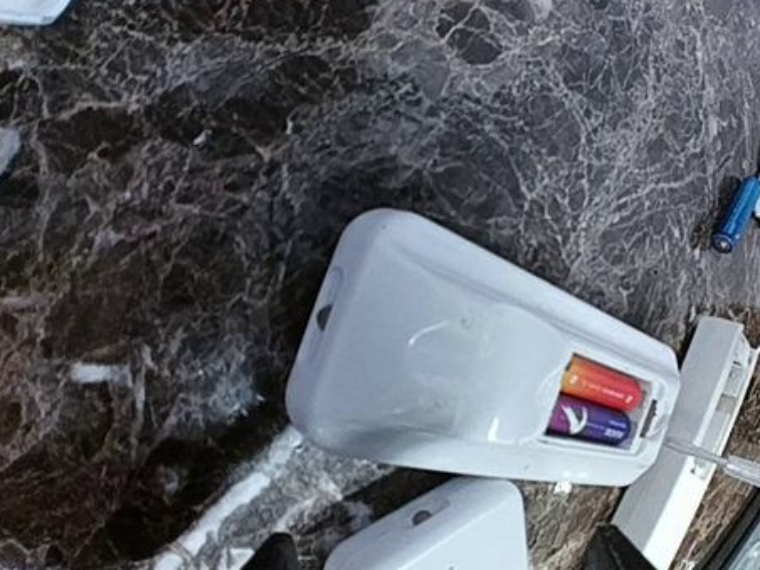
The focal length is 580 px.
Toward the purple battery at pixel (577, 419): must the blue battery at pixel (723, 241) shift left or right in the frame?
A. right
B. left
B. left

Okay, so there's the purple battery at pixel (577, 419). Is the blue battery at pixel (723, 241) closer to the camera than that, or farther?
A. closer
B. farther
B. farther

Which way, up or down in the image, would the blue battery at pixel (723, 241) have to slide to end up at the purple battery at pixel (577, 419)?
A. down
B. up
A. down

